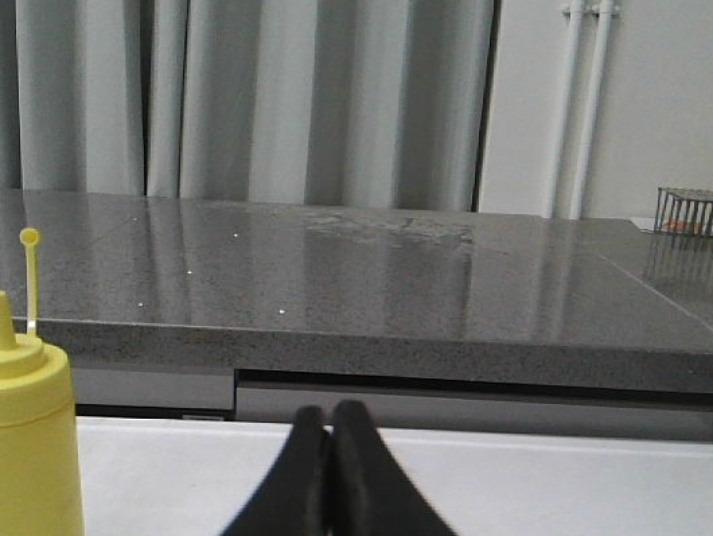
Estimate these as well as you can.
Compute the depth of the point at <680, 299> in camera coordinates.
75 centimetres
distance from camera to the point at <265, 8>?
114 centimetres
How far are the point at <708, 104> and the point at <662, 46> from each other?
13 centimetres
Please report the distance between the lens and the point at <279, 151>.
119 centimetres
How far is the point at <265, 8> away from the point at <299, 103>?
17 centimetres
